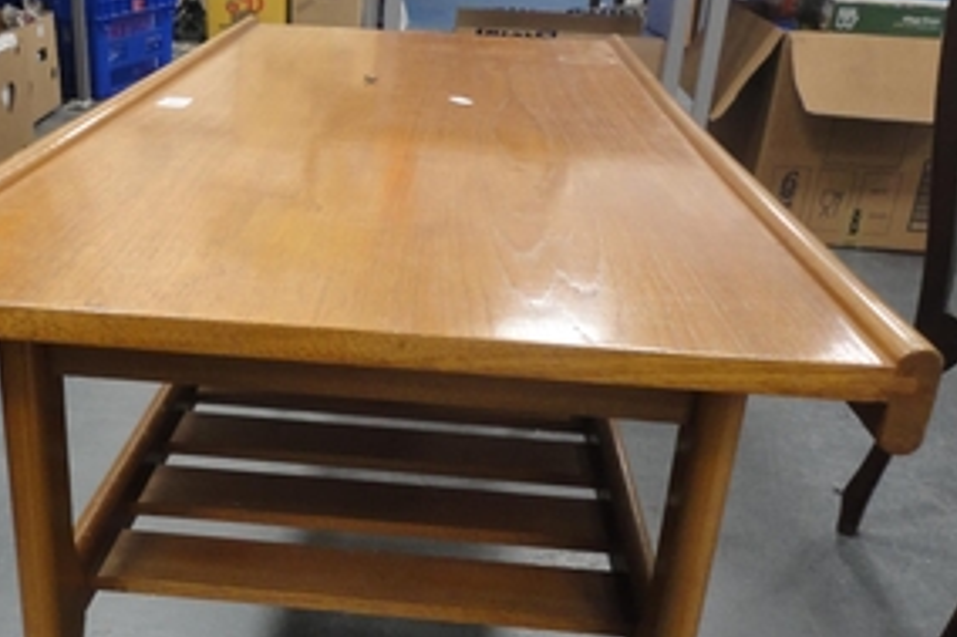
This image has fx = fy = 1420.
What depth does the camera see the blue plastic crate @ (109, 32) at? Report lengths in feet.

8.5

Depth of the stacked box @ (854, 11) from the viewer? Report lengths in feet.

6.2

